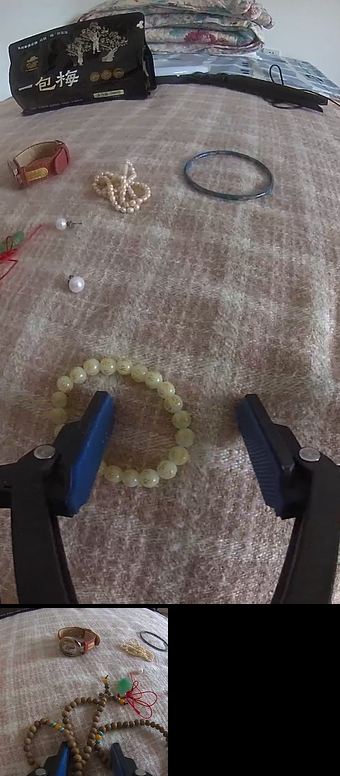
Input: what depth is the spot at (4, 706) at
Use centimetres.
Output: 13.1
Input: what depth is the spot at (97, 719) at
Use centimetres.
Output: 13.0
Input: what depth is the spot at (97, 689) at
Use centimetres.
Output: 15.6
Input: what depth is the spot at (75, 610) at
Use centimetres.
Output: 31.0
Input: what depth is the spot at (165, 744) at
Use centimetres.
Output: 12.3
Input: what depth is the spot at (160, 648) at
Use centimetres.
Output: 24.1
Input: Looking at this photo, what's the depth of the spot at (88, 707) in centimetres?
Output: 14.0
